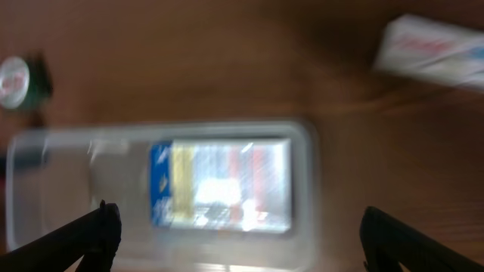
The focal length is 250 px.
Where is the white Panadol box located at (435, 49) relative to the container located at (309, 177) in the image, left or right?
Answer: right
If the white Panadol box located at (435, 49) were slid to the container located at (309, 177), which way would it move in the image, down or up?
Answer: down
